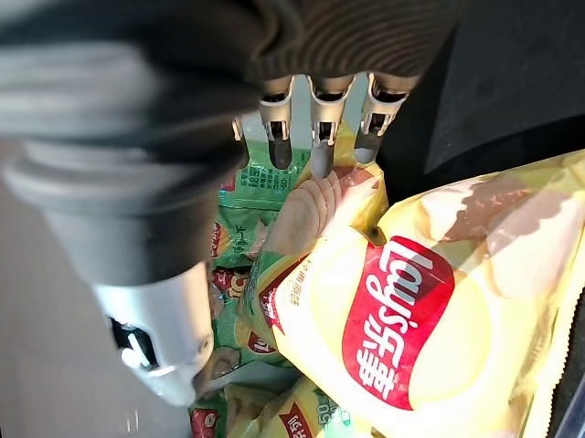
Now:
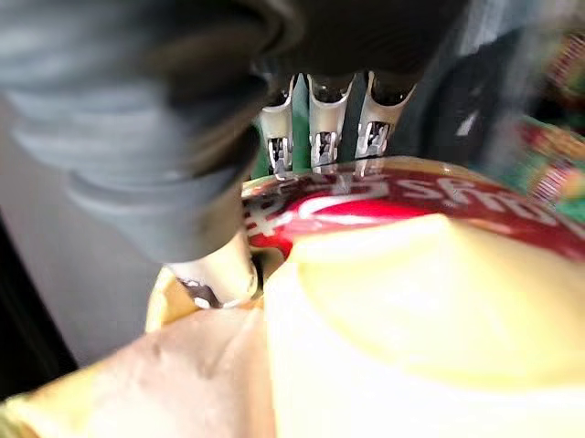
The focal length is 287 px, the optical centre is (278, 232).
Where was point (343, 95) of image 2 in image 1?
on the gripper
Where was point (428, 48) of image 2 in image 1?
on the gripper
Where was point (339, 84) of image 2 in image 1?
on the gripper
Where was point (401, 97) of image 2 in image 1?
on the gripper
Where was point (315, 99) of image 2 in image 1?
on the gripper
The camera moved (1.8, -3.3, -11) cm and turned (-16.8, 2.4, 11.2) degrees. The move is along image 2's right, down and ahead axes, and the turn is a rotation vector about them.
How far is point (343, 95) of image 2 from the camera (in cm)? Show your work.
In image 1: it moves with the camera, so can't triangulate
Depth by eye ≈ 13.0 cm
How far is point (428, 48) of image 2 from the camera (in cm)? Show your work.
In image 1: it moves with the camera, so can't triangulate
Depth by eye ≈ 7.3 cm
